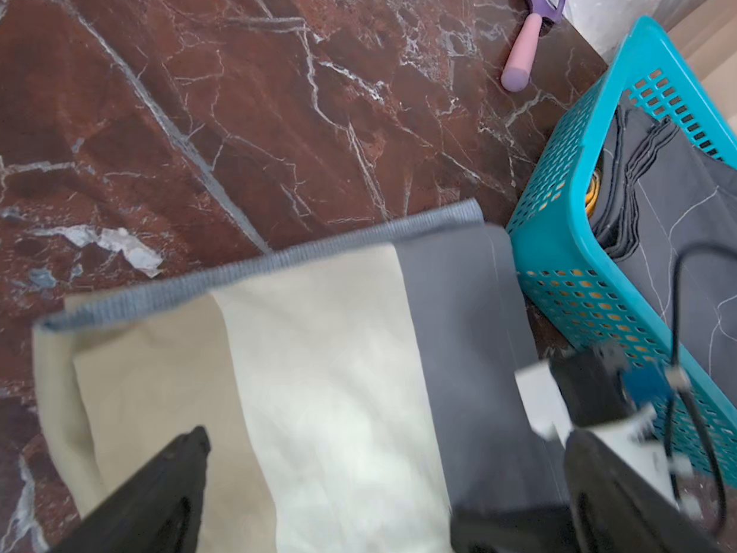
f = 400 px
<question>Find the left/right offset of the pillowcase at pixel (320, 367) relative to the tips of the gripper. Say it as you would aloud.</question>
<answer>Left three centimetres.</answer>
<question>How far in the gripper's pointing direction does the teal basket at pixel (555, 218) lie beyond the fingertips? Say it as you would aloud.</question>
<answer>Seventeen centimetres.</answer>
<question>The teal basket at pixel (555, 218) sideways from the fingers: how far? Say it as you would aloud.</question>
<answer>Right eleven centimetres.</answer>
